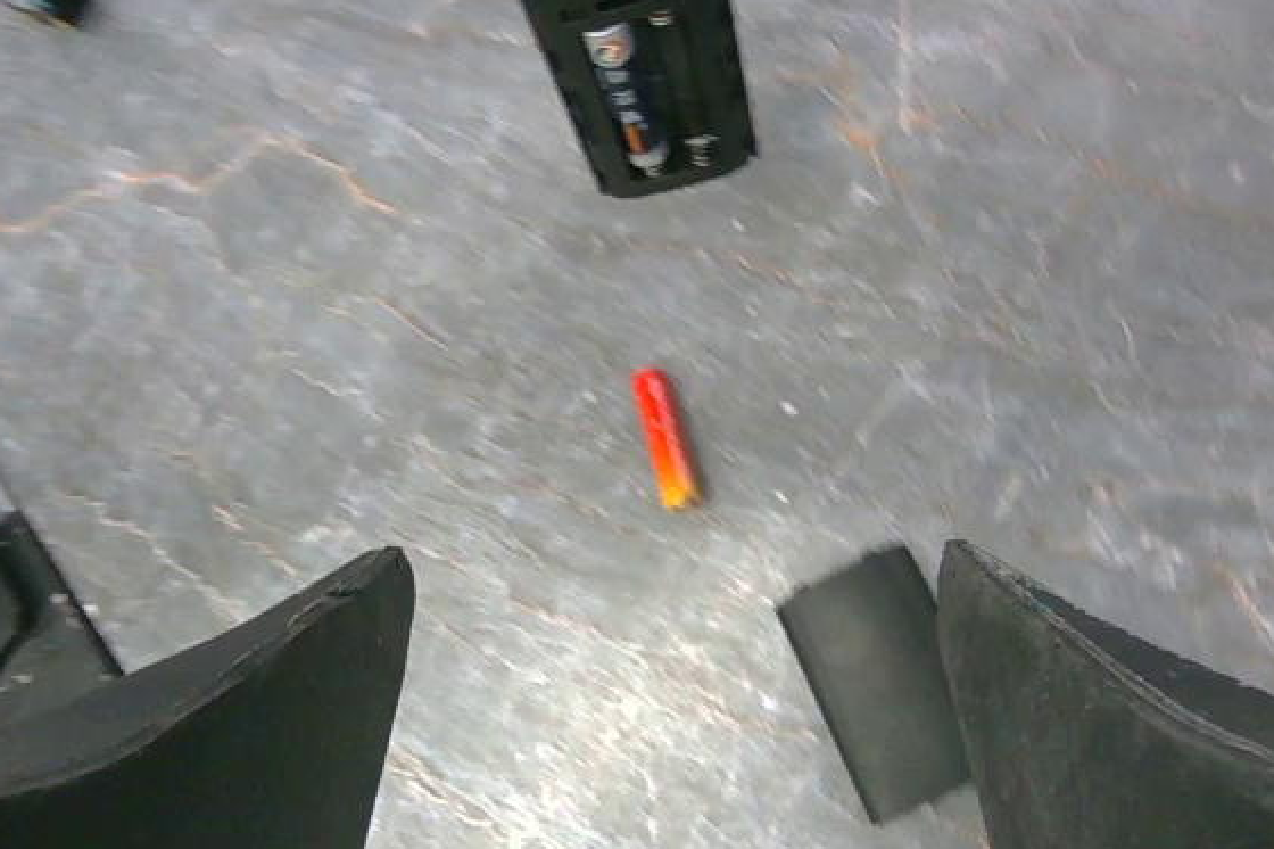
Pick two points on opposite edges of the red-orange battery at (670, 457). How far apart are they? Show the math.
True span ≈ 4.4 cm
Opposite edges: (648, 370), (683, 509)
Span in pixels = √((683 − 648)² + (509 − 370)²) = 143 px
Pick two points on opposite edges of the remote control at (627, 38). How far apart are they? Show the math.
True span ≈ 3.8 cm
Opposite edges: (543, 54), (733, 18)
Span in pixels = √((733 − 543)² + (54 − 18)²) = 193 px
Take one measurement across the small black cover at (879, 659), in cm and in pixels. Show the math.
True span ≈ 6.2 cm
Opposite edges: (838, 567), (941, 795)
Span in pixels = √((941 − 838)² + (795 − 567)²) = 250 px
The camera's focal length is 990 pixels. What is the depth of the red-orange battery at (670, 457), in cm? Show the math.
Depth = focal length × true span / span in pixels = 990 × 4.4 / 143 = 30.5 cm
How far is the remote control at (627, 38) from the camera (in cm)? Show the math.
Depth = focal length × true span / span in pixels = 990 × 3.8 / 193 = 19.5 cm
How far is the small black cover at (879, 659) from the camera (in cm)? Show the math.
Depth = focal length × true span / span in pixels = 990 × 6.2 / 250 = 24.6 cm
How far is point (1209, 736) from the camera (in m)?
0.077
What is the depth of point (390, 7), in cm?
38.2
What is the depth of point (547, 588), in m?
0.297
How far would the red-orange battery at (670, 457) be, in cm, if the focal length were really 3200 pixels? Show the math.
Depth = focal length × true span / span in pixels = 3200 × 4.4 / 143 = 98.5 cm
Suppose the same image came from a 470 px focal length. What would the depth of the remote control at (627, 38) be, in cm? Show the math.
Depth = focal length × true span / span in pixels = 470 × 3.8 / 193 = 9.3 cm
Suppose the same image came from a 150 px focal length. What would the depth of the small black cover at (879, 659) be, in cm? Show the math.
Depth = focal length × true span / span in pixels = 150 × 6.2 / 250 = 3.7 cm
